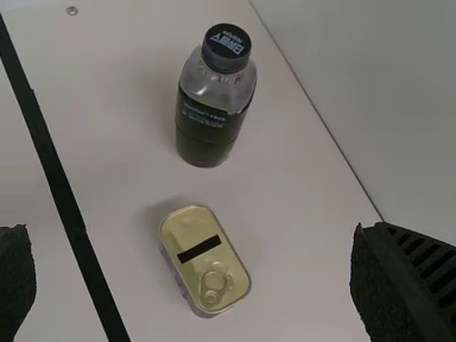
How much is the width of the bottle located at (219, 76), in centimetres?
about 6.3cm
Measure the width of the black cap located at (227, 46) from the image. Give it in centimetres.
about 3.9cm
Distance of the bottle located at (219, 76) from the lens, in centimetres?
about 38.9cm
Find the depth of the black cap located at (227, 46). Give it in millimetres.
about 375mm
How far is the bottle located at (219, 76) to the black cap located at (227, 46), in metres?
about 0.025m
